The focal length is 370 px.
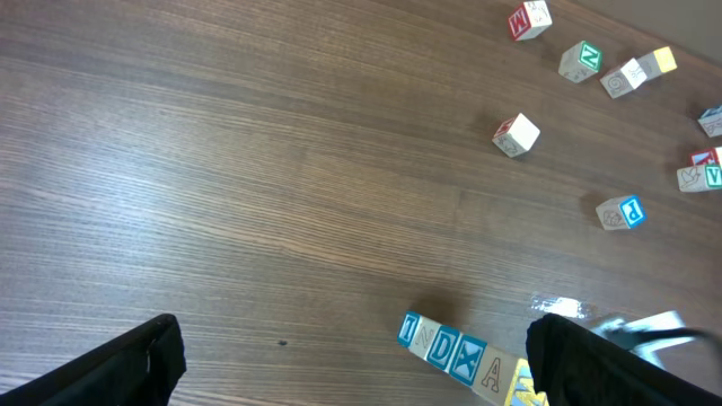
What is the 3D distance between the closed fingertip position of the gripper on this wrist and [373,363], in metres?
0.26

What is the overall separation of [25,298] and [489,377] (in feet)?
1.09

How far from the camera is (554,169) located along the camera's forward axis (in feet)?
1.36

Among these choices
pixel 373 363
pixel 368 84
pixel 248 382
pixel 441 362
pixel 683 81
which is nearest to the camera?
pixel 441 362

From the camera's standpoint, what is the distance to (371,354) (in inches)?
13.06

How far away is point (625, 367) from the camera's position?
0.216 feet

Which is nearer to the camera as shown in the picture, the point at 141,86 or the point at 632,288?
the point at 141,86

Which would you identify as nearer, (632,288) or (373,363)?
(373,363)

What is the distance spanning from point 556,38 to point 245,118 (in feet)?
1.26

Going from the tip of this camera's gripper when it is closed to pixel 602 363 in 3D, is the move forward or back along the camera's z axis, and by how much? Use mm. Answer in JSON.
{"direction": "back", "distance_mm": 25}

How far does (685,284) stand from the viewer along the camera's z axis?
445mm

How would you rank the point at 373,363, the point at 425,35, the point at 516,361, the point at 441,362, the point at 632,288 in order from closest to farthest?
the point at 516,361, the point at 441,362, the point at 373,363, the point at 425,35, the point at 632,288

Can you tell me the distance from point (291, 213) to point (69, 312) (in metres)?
0.18

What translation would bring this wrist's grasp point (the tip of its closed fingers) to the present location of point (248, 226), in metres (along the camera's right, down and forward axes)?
(-0.098, -0.014, 0.224)

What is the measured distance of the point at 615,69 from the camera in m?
0.44

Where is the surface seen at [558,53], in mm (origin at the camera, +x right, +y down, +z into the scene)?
(240, -183, 442)

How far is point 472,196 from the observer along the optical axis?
15.05 inches

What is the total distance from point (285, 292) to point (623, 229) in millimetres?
396

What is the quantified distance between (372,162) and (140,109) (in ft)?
0.69

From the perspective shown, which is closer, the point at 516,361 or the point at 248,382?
the point at 516,361

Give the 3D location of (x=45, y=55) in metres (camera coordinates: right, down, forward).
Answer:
(-0.258, -0.121, 0.296)

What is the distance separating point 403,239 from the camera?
0.36 m

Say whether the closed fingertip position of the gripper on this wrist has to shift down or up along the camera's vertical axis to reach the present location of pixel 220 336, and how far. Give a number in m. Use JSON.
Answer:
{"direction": "down", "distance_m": 0.076}

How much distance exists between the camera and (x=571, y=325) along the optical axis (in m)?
0.08

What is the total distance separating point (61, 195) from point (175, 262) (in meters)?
0.10

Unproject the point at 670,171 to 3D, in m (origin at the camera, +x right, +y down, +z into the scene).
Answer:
(0.396, -0.041, 0.465)

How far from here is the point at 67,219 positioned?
284 mm
